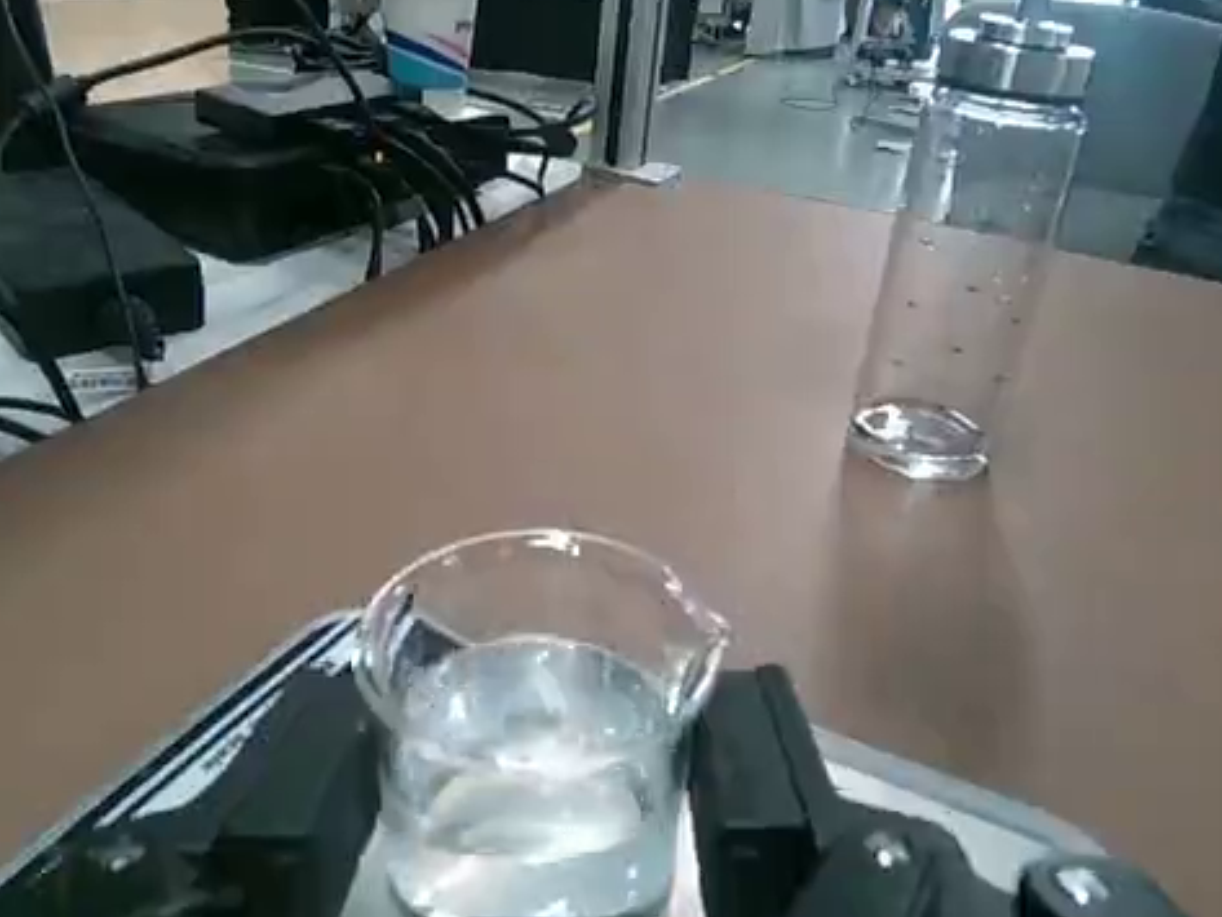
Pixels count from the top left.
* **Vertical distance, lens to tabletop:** 20.1 cm
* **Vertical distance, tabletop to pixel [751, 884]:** 10.3 cm
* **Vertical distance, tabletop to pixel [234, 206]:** 2.1 cm
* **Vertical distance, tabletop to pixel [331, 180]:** 2.7 cm
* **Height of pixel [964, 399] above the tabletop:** 3.4 cm
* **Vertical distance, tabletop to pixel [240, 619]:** 0.0 cm
